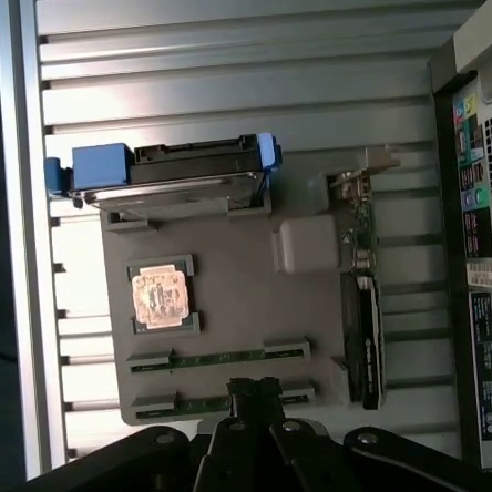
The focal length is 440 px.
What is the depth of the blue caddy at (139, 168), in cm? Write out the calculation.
Actual size ~ 11.4 cm
Edges: (45, 179), (281, 153)
Size in pixels = sqrt((281 - 45)**2 + (179 - 153)**2) = 237 px
Depth = focal length * actual size / size in pixels = 440 * 11.4 / 237 = 21.2 cm
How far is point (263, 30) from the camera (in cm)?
37.5
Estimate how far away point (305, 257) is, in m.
0.226
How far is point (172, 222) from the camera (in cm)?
36.4
